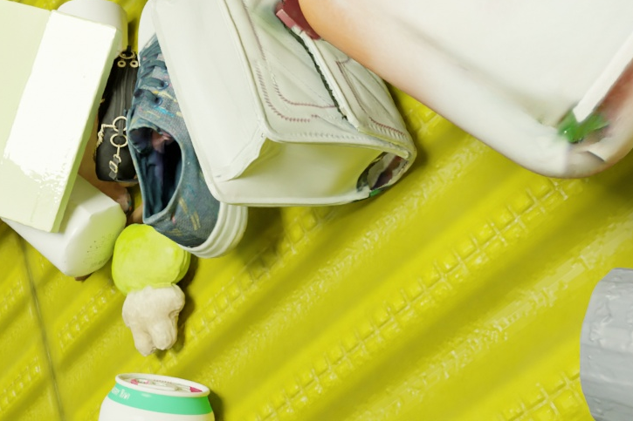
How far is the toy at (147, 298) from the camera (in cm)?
69.1
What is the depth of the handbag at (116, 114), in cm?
72.8
